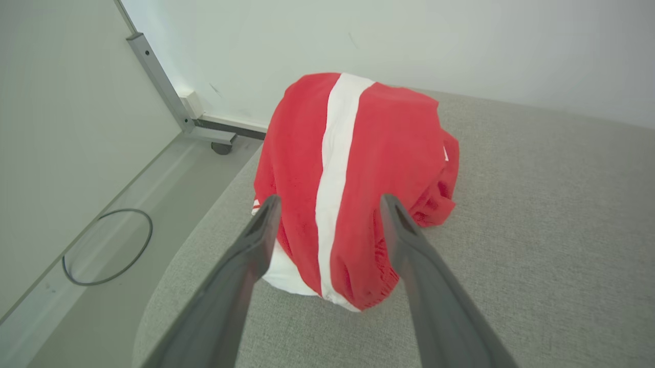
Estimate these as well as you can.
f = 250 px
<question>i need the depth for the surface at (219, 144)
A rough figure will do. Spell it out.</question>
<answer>eighty-three centimetres</answer>
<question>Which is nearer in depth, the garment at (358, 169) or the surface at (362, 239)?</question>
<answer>the surface at (362, 239)</answer>
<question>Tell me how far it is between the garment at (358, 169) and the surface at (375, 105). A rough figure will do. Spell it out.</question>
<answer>six centimetres</answer>
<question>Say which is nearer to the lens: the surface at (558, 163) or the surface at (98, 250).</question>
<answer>the surface at (558, 163)</answer>
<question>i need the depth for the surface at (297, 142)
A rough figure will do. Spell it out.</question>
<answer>twenty-three centimetres</answer>
